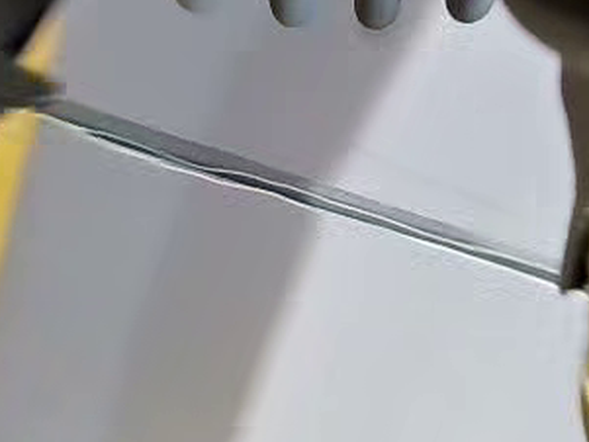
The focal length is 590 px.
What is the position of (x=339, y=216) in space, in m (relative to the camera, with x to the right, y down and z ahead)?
(0.052, -0.007, 0.682)

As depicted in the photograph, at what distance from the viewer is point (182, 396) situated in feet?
2.533

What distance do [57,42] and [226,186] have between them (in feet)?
0.720

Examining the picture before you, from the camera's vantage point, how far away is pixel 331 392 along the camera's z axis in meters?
0.777

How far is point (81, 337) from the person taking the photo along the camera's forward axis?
73.4cm

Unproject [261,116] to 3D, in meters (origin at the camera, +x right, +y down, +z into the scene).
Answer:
(-0.035, -0.114, 0.637)

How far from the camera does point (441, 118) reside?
2.097 feet

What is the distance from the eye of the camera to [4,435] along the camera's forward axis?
78.9 centimetres

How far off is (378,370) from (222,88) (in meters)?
0.402

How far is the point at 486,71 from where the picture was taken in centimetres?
61.7

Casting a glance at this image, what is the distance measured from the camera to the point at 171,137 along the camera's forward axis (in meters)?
0.642

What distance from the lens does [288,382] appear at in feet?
2.520

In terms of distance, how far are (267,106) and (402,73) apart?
15.0cm

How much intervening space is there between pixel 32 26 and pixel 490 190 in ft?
1.847

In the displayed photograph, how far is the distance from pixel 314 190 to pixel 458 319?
25.2cm

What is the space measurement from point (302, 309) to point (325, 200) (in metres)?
0.141

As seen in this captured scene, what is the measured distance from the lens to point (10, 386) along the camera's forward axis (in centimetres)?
76.0

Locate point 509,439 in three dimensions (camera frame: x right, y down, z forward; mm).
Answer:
(296, 297, 817)
